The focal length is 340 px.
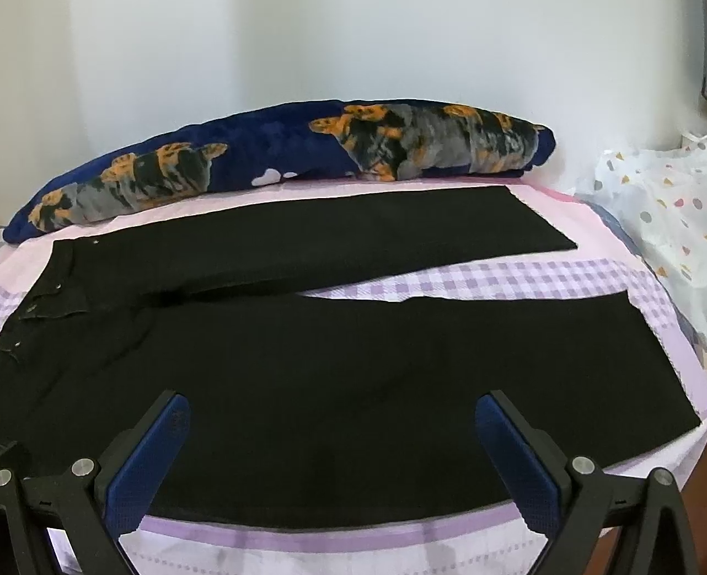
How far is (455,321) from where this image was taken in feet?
0.97

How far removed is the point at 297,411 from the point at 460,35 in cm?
69.0

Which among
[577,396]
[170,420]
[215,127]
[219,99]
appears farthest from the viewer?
[219,99]

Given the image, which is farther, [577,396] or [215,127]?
[215,127]

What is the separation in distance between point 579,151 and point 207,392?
91.3 centimetres

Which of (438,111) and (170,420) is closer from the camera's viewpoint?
(170,420)

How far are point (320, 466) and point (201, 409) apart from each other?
99 millimetres

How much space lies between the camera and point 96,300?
0.29 meters

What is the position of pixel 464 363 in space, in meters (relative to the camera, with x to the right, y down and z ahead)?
(0.090, 0.061, 0.260)

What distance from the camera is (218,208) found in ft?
1.58

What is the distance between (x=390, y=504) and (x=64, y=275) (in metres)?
0.47

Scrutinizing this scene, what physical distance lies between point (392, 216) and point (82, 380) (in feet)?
1.34

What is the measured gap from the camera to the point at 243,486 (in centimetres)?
17.8

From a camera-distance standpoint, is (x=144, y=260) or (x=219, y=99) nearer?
(x=144, y=260)

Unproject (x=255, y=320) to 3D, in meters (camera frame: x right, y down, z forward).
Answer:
(-0.087, 0.030, 0.293)

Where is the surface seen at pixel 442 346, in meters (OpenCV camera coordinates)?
(0.074, 0.049, 0.274)

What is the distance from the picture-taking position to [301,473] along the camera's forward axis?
18.9cm

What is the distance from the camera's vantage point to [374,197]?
491 mm

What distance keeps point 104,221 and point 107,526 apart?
604mm

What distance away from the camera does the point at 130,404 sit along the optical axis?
217mm

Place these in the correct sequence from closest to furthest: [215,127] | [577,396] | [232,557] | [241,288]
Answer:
[232,557] < [577,396] < [241,288] < [215,127]

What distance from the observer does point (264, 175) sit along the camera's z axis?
1.662 ft

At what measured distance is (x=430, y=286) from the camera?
0.34 m
